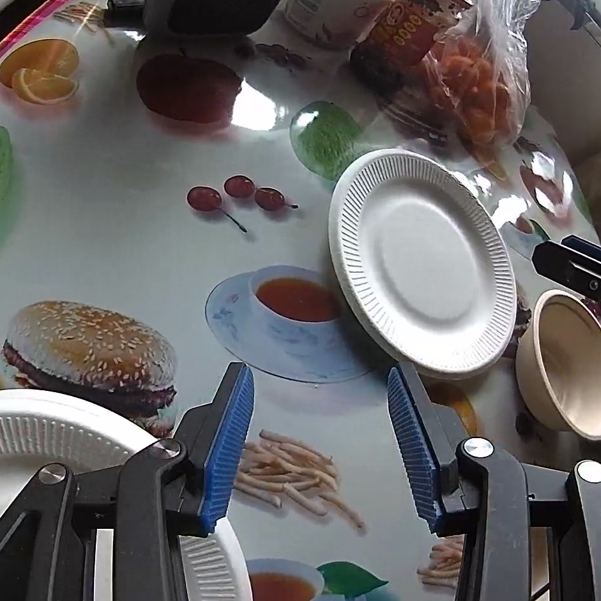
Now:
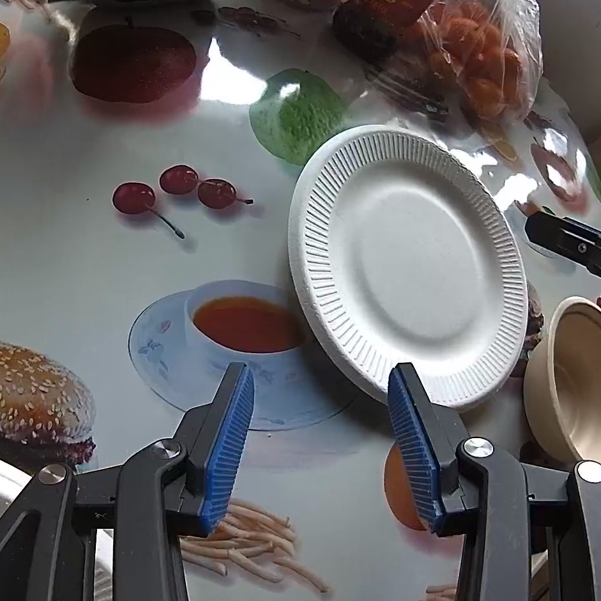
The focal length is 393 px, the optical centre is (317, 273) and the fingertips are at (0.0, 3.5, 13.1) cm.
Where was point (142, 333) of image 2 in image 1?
[215, 302]
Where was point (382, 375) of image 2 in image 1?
[401, 345]
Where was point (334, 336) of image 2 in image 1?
[366, 312]
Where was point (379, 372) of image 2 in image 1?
[399, 342]
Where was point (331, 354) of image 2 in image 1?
[365, 324]
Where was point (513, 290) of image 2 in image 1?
[503, 284]
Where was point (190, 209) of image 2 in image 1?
[249, 210]
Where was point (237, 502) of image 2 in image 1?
[291, 443]
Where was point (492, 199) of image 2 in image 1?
[485, 211]
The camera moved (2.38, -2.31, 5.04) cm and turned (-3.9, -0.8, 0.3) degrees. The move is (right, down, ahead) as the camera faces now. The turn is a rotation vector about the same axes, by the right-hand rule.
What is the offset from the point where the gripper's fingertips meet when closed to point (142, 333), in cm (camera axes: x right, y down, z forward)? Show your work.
In image 1: (215, 302)
Lens distortion: too large to triangulate
Depth ~ 15.3 cm
Right of the camera ~ -7.4 cm
Down from the camera ~ 2.5 cm
Offset = (right, down, depth) - fingertips = (-7.4, 2.5, 15.3) - (0.0, 3.5, 13.1) = (-7.4, -1.0, 2.2) cm
Between the fingers? no
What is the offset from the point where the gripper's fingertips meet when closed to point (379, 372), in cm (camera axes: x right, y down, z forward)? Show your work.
In image 1: (399, 342)
Lens distortion: small
Without the rotation = (399, 342) rotated by (3.9, 0.8, -0.3) degrees = (404, 314)
Shift in y = 314 - 372 = -58 px
Pixels from centre = 314 - 273 = 41 px
Depth = (focal length * move down - pixels from centre * move ahead) / shift = (393 * (-2.31) - 41 * 5.04) / (-58) = (-907.83 - 206.64) / (-58) = -1114.47 / (-58) = 19.2 cm
Right of the camera = (x - centre x) * depth / focal length = (379 - 317) * 19.2 / 393 = 3.0 cm
Down from the camera = (y - centre y) * depth / focal length = (372 - 273) * 19.2 / 393 = 4.8 cm
Offset = (right, down, depth) - fingertips = (3.0, 4.8, 19.2) - (0.0, 3.5, 13.1) = (3.0, 1.3, 6.1) cm
Between the fingers? no
